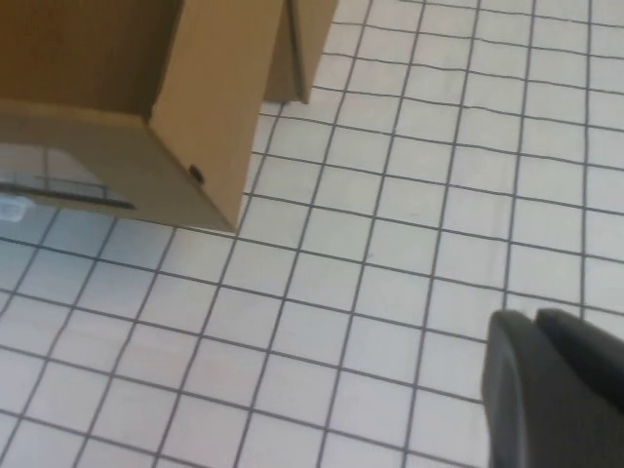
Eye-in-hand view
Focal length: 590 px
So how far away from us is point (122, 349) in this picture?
39.6 cm
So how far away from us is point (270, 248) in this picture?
42.4 cm
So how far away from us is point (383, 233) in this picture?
42.1 cm
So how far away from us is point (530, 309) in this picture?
38.2 cm
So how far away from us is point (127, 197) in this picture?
28.4 cm
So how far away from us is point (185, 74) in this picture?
21.9 cm
